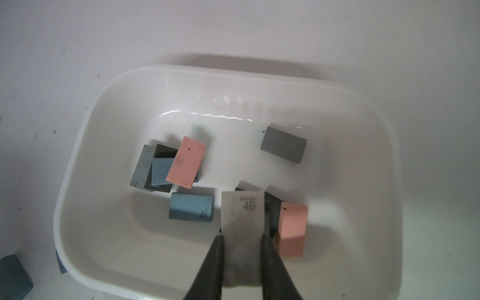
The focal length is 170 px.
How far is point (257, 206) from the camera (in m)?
0.095
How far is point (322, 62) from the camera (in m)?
0.209
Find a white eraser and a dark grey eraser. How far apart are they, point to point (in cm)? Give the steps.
White eraser: pixel (242, 204), depth ≈ 9.6 cm
Dark grey eraser: pixel (282, 144), depth ≈ 18.2 cm
Gap in the image plane ≈ 5.6 cm
Depth gap = 18.2 - 9.6 = 8.6 cm
Distance = √(gap in the image plane² + depth gap²) = √(5.6² + 8.6²) = 10.3 cm
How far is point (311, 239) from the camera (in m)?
0.169
